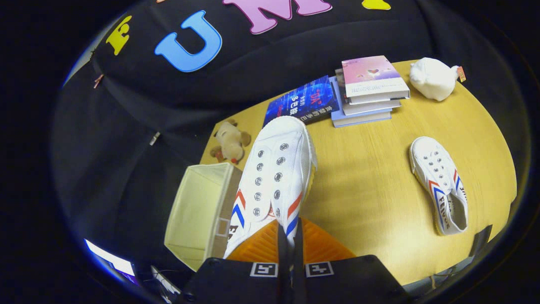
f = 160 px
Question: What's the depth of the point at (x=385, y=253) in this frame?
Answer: 18.2 cm

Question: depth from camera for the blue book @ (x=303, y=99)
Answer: 49.4 cm

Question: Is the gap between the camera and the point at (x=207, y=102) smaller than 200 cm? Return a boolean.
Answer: true

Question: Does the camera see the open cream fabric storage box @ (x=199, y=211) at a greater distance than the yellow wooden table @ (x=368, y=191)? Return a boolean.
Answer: true

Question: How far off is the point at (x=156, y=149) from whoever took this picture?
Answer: 93.6 cm

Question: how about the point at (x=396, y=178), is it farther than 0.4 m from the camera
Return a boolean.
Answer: false

